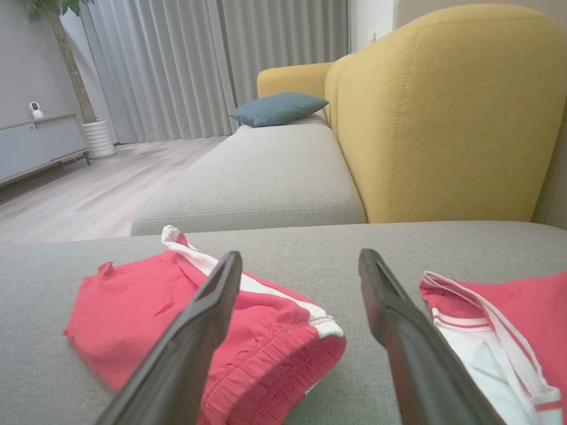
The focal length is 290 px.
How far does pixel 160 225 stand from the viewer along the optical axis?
2.198 feet

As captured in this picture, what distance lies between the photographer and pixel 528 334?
184 millimetres

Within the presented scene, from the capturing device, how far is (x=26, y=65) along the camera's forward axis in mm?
2748

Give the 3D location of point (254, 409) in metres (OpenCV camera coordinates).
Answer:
(-0.016, 0.109, 0.152)

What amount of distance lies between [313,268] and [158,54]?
4040 mm

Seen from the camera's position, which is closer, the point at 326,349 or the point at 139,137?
the point at 326,349

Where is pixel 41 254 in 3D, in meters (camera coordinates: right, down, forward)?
(-0.402, 0.070, 0.485)

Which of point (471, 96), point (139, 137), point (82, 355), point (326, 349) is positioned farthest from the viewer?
point (139, 137)

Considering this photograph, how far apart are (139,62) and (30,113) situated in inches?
54.03

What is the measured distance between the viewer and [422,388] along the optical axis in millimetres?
57

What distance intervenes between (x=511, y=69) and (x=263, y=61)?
11.371ft

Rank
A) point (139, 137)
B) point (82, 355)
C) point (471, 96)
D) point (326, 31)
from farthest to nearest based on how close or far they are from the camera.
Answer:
1. point (139, 137)
2. point (326, 31)
3. point (471, 96)
4. point (82, 355)

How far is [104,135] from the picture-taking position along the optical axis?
3.263 m

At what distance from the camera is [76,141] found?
286.9 cm

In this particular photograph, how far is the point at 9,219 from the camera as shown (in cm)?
179.2

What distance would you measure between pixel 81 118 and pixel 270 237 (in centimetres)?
369.2

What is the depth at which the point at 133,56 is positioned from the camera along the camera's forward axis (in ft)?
11.842

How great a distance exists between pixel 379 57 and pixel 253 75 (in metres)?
3.283

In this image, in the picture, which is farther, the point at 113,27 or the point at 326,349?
the point at 113,27

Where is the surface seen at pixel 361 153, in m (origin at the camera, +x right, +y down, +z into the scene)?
(0.197, -0.148, 0.742)

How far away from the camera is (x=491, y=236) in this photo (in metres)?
0.392

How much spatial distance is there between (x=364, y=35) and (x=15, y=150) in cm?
284.9
